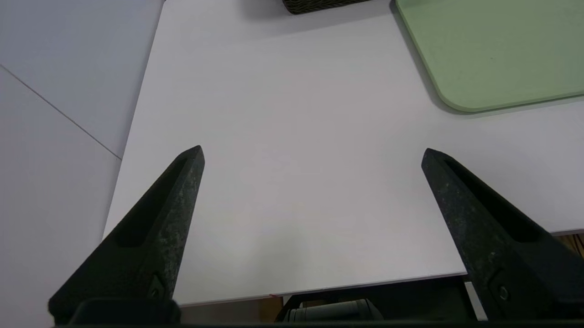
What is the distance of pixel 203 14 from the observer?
1.815 feet

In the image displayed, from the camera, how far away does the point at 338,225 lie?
303mm

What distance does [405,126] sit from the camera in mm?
350

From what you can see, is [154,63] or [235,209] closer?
[235,209]

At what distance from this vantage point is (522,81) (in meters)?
0.351

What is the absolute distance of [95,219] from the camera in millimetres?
345

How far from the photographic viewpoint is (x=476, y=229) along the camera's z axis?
0.292ft

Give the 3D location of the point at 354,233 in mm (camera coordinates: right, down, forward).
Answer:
(63, 68, 296)

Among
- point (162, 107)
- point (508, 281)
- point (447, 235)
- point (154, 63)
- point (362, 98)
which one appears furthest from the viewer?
point (154, 63)

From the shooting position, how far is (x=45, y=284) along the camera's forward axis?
276 millimetres

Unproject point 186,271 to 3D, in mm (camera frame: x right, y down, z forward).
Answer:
(-109, 110, 305)

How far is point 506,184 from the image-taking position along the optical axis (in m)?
0.294

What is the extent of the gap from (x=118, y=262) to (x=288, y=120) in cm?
32.9

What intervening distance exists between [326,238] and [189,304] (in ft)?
0.496

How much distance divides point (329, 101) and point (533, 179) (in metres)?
0.238

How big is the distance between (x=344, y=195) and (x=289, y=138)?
10.3 centimetres

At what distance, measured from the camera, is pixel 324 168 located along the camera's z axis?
1.114 feet

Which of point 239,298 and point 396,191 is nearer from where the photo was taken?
point 239,298

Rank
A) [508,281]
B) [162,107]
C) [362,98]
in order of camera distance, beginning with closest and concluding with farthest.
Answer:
[508,281] < [362,98] < [162,107]

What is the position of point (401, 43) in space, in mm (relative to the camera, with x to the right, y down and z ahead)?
(159, -178, 424)

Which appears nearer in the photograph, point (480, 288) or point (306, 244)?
point (480, 288)

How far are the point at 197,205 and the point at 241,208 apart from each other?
5.5 centimetres

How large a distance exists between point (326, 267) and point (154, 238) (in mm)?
233
